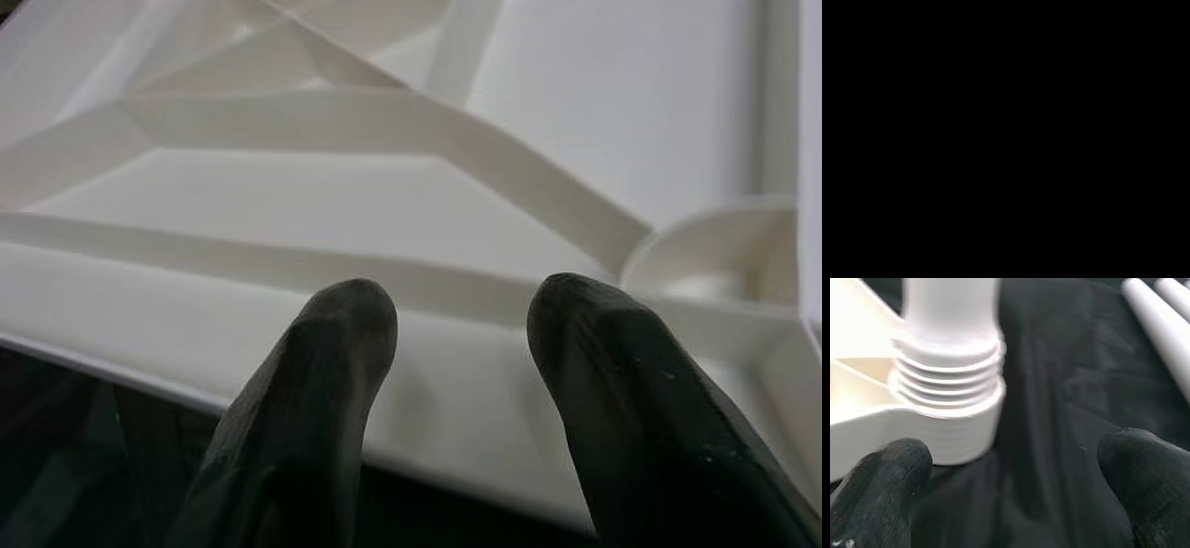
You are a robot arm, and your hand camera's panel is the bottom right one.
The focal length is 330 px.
Input: Distance of the corner socket seen at <949, 399> from the lens?
Output: About 0.142m
Input: Roughly how far is the spot at pixel <1050, 441> from the corner socket seen at <949, 399> in the actual scene?
Output: About 0.076m
Input: Depth ordering question: the spot at pixel <966, 527> in front of the spot at pixel <1050, 441> relative to the camera?
Output: Yes
Input: What depth would a depth sensor at the camera report for the spot at pixel <1121, 327>?
Output: About 0.347m
Input: What distance separates the spot at pixel <1146, 451> from the camera?
Output: About 0.082m
Input: Give the depth of the spot at pixel <1129, 509> relative to the camera.
Output: About 0.085m
Input: Which is further into the scene, the spot at pixel <974, 504> or the spot at pixel <1037, 356>?
Output: The spot at pixel <1037, 356>
